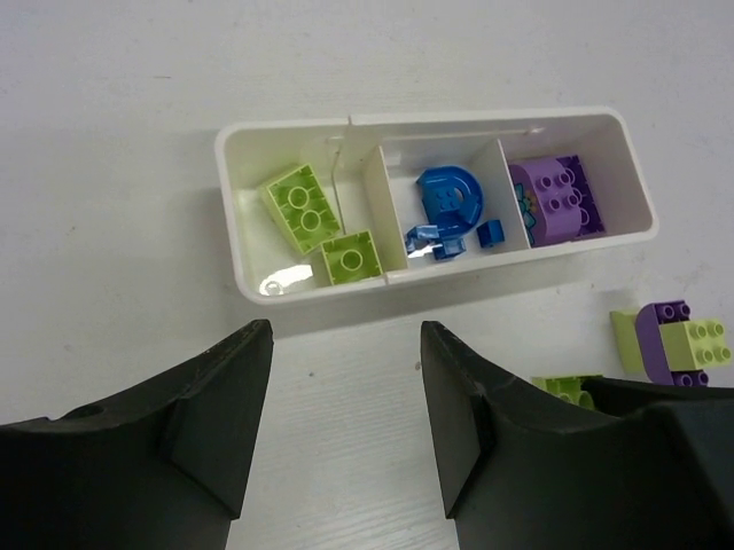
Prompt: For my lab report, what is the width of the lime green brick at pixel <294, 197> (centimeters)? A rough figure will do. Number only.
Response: 3

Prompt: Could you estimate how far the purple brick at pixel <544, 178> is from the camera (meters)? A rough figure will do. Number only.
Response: 0.30

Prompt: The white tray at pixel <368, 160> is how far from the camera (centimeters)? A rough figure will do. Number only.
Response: 29

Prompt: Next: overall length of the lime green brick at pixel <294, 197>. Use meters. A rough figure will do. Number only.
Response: 0.05

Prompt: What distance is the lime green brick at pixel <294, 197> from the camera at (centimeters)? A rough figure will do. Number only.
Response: 28

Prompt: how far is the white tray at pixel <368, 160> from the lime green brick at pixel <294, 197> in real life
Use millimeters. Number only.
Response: 55

